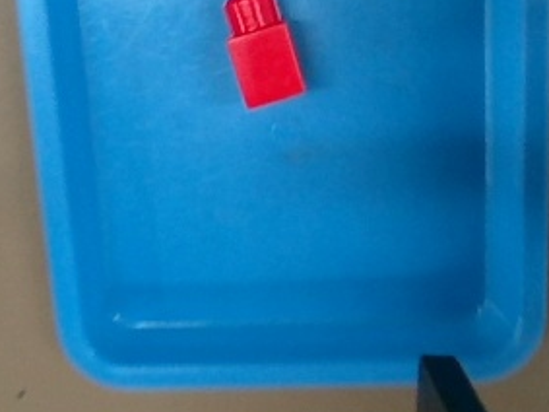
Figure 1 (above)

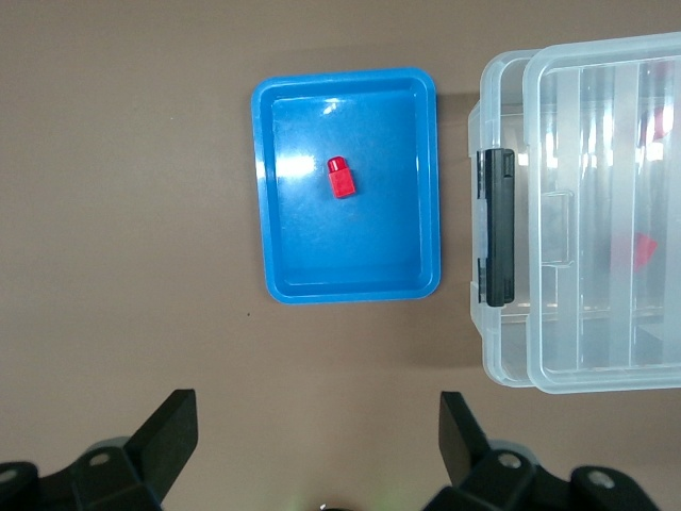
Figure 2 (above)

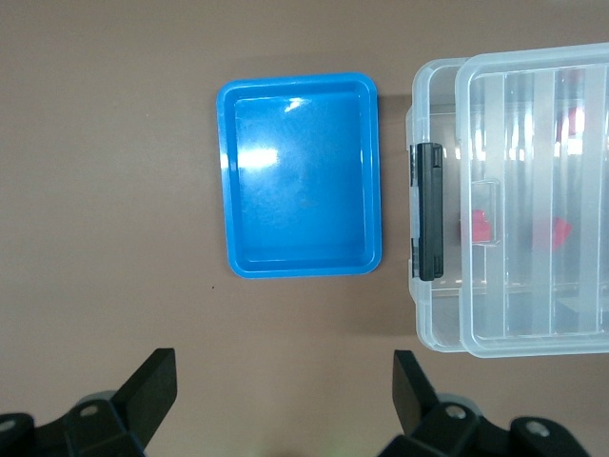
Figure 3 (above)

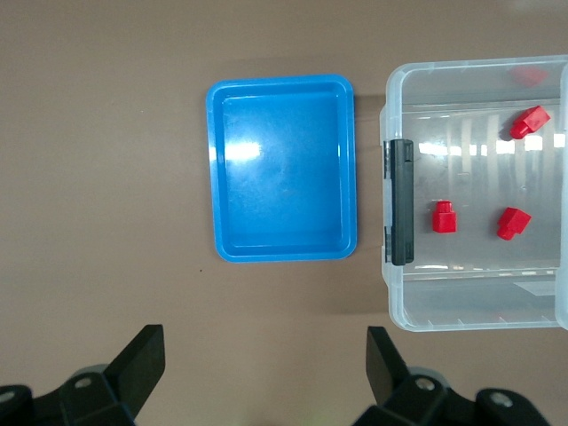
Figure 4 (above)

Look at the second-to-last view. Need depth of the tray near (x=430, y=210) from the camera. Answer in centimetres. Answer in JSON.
{"answer_cm": 47.4}

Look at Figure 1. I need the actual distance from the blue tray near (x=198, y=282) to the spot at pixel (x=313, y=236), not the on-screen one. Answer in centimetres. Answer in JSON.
{"answer_cm": 7.1}

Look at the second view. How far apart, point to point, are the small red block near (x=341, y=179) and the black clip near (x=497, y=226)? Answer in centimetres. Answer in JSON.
{"answer_cm": 23.7}

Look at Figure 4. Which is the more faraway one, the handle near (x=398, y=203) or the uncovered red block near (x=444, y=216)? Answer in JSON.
{"answer": "uncovered red block"}

